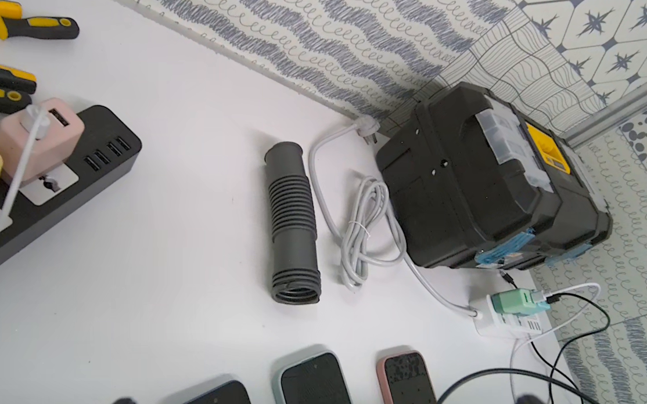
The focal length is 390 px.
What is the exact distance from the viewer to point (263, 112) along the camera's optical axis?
489mm

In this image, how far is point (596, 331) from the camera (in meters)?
0.710

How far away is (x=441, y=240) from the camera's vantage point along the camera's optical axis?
0.495 m

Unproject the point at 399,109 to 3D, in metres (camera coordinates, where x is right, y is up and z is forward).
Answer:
(0.131, 0.150, 0.671)

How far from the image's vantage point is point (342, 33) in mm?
530

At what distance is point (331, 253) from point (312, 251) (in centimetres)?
7.6

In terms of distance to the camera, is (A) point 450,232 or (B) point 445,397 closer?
(B) point 445,397

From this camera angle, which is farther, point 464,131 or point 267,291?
point 464,131

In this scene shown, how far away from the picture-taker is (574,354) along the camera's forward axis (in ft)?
2.402

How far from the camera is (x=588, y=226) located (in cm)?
58.2

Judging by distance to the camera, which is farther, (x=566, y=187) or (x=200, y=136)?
(x=566, y=187)

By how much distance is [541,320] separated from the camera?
713 mm

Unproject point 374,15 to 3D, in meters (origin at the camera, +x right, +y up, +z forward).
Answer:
(0.068, 0.232, 0.514)

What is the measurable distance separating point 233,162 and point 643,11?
0.642 meters

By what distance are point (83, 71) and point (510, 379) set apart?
2.063 ft

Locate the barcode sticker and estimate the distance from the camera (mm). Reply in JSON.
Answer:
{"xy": [530, 325], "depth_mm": 614}

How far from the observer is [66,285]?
0.877 ft

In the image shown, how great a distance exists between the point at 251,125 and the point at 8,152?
262 millimetres
